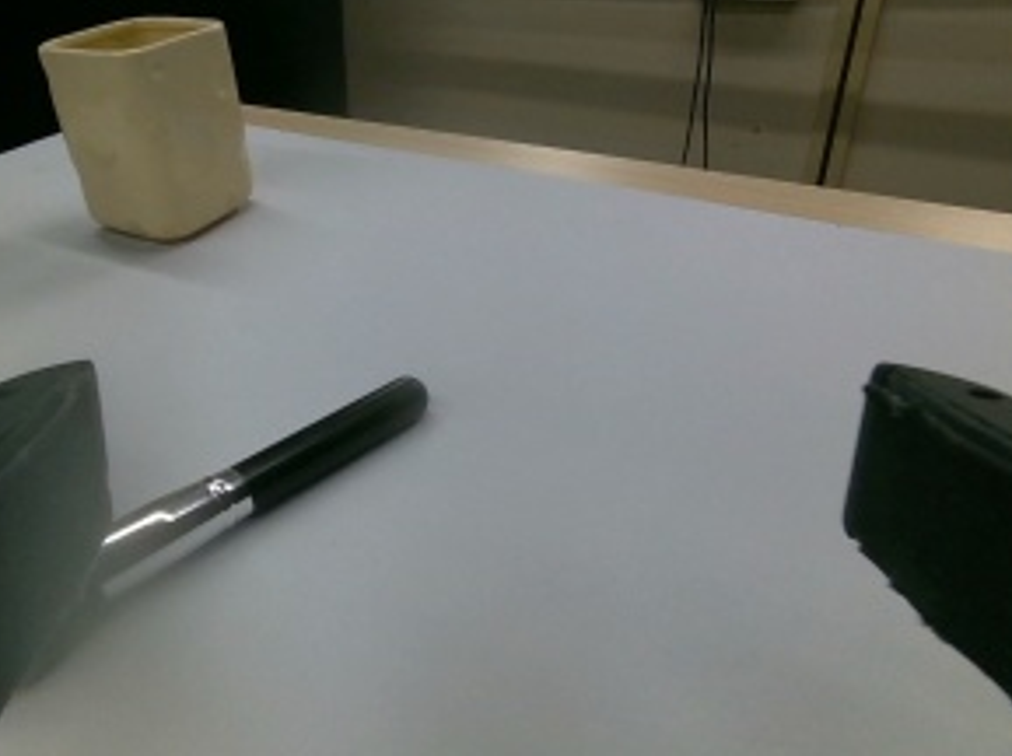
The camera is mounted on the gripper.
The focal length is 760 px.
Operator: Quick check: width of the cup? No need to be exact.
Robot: About 10 centimeters.
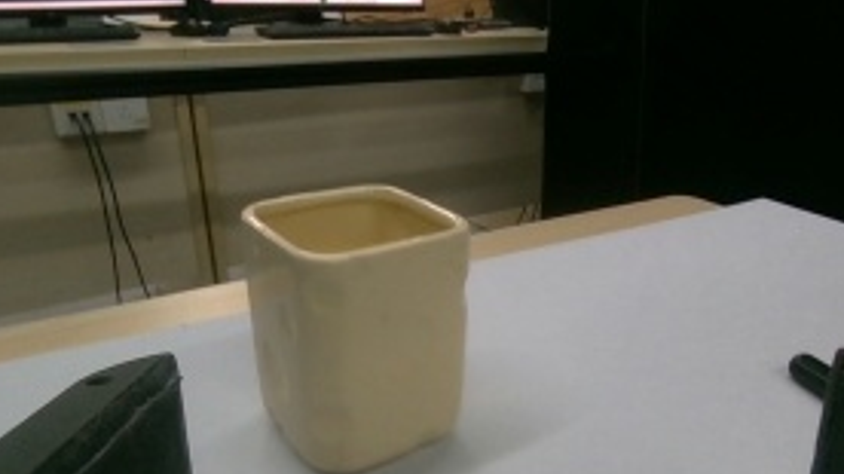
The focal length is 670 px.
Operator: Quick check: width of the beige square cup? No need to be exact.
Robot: About 9 centimeters.
